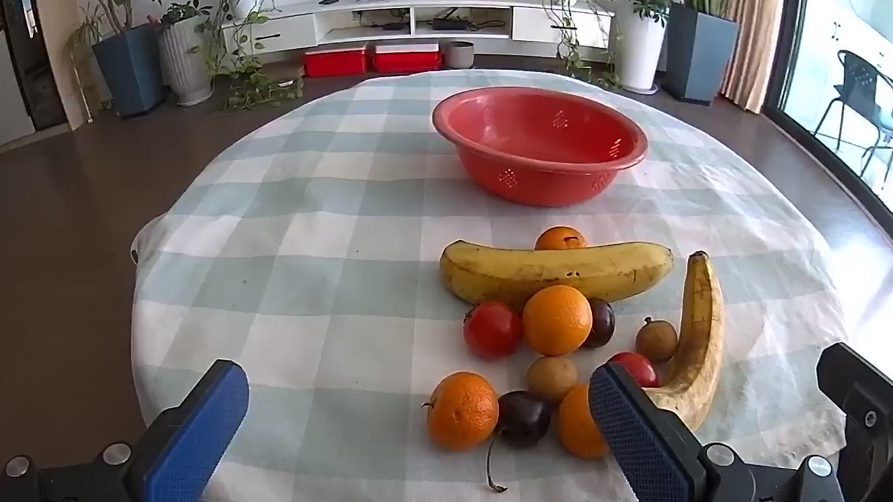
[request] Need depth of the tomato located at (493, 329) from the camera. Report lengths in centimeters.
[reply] 22.1
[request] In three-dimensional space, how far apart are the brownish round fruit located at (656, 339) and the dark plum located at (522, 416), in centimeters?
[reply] 9.6
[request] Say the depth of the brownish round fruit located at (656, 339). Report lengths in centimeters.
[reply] 20.8
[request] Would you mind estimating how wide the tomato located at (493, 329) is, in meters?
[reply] 0.033
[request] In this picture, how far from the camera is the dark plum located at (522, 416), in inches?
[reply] 7.2
